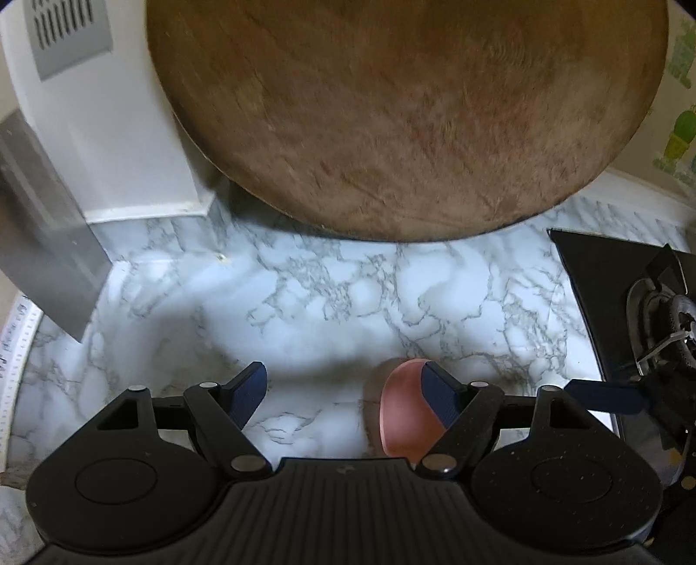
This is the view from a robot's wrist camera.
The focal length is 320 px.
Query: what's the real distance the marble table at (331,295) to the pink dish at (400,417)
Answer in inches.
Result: 4.6
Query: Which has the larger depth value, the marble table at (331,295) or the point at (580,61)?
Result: marble table at (331,295)
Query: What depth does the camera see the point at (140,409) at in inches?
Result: 3.1
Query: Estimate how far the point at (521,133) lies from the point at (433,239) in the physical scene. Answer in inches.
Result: 5.2
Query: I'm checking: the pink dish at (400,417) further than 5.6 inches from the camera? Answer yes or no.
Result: yes
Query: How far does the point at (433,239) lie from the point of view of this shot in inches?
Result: 11.7
